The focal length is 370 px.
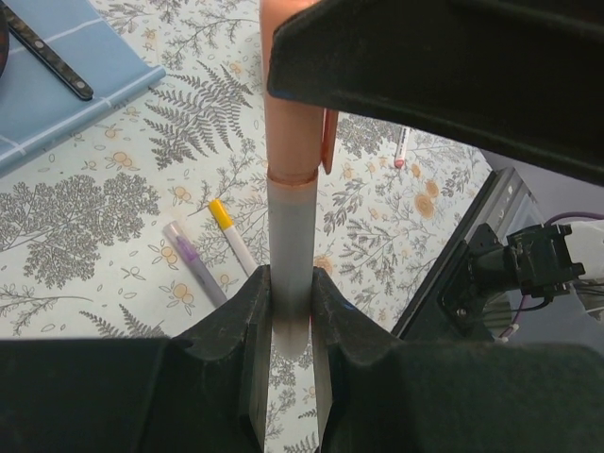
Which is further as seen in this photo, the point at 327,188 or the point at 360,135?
the point at 360,135

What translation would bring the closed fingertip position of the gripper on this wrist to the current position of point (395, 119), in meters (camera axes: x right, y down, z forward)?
(0.023, -0.041, -0.072)

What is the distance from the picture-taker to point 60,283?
0.28m

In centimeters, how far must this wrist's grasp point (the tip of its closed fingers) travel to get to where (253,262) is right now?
22.3

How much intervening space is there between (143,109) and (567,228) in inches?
18.93

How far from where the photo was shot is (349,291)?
423 millimetres

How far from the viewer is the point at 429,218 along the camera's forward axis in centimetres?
54.1

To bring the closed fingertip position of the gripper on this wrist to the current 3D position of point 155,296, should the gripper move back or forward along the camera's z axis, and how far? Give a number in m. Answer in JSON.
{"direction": "forward", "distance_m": 0.163}

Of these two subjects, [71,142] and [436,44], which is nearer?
[436,44]

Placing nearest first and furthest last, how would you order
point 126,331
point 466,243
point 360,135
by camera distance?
1. point 126,331
2. point 360,135
3. point 466,243

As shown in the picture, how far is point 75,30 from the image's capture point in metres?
0.34

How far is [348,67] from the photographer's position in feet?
0.24

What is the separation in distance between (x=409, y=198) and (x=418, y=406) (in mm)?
525

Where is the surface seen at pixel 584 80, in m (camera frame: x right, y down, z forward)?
(0.053, -0.028, 0.067)

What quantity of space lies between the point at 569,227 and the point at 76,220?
0.51 metres

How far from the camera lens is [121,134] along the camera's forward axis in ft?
1.11

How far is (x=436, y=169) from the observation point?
587 millimetres

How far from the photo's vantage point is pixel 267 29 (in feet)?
0.25

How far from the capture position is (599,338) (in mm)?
705

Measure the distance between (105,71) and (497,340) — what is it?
0.60 metres

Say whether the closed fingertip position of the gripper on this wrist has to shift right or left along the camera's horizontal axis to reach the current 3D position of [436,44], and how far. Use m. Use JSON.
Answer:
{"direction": "right", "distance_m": 0.028}

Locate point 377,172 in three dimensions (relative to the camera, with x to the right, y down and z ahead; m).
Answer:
(0.115, -0.079, 0.510)

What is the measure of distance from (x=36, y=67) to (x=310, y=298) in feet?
1.10

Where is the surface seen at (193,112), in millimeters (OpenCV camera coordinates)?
(-105, -123, 386)

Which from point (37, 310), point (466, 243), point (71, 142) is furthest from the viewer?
point (466, 243)

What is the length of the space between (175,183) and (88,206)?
0.08 m

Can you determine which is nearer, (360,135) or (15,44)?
(15,44)
